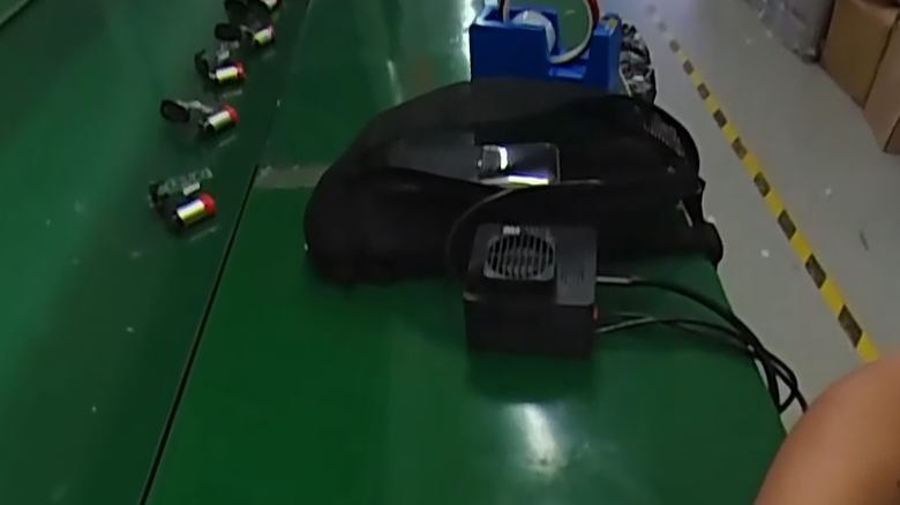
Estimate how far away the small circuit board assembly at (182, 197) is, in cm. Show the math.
Endpoints: (147, 194), (213, 176)
Real size ≈ 5.5 cm
Size in the image = √((213 − 147)² + (194 − 176)²) = 68 px
Focal length ≈ 710 px
Depth = focal length × real size / size in the image = 710 × 5.5 / 68 = 57.4 cm
